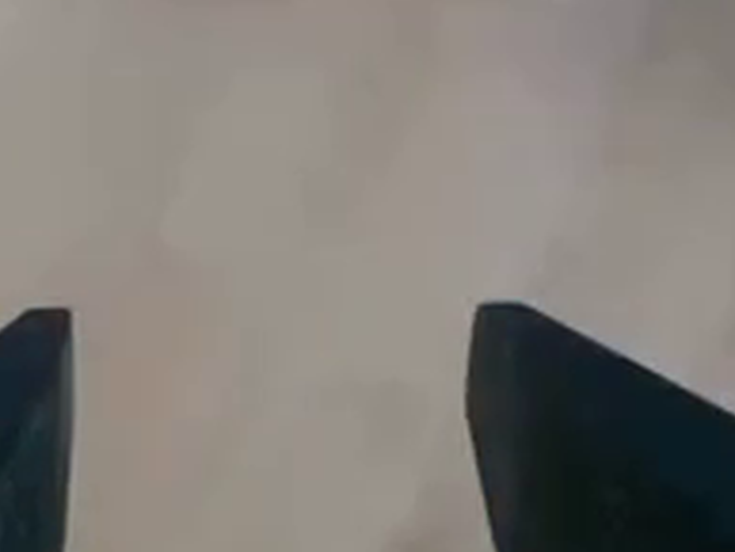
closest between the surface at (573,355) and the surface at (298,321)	the surface at (573,355)
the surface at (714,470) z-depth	7.9 centimeters
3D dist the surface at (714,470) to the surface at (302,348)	24.4 centimeters
